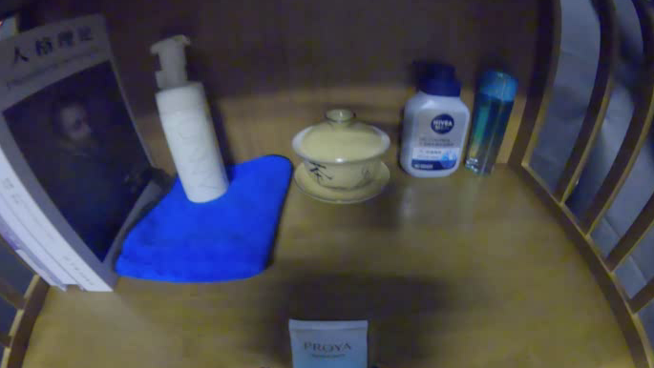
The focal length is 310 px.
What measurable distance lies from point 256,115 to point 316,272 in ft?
0.59

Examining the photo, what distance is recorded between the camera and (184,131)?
24.5cm

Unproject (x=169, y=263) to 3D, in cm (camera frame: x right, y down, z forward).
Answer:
(-12.2, 6.4, 20.7)

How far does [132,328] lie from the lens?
16.8 centimetres

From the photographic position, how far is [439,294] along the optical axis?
18.8cm

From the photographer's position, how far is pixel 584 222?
0.21 m

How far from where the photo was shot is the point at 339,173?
248 millimetres

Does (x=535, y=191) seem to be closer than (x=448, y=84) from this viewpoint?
No

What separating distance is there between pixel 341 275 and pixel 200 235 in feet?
0.38

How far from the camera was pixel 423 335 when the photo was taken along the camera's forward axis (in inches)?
6.31

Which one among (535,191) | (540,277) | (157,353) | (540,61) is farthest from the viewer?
(535,191)

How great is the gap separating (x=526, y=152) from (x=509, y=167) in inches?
1.58

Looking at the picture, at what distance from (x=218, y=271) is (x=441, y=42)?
0.30 m

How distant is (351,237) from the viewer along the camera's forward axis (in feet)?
0.79

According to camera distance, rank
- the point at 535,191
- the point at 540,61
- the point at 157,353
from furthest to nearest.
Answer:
the point at 535,191, the point at 540,61, the point at 157,353

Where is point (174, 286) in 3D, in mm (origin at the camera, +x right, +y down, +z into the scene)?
(-119, 84, 202)

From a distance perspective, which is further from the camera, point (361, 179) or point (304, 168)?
point (304, 168)

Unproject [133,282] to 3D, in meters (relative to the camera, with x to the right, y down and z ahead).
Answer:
(-0.163, 0.084, 0.206)

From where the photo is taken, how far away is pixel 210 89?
0.27 m

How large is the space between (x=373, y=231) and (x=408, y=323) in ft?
0.32

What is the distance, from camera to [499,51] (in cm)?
24.7

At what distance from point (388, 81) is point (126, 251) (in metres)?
0.29

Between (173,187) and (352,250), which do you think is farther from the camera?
(173,187)
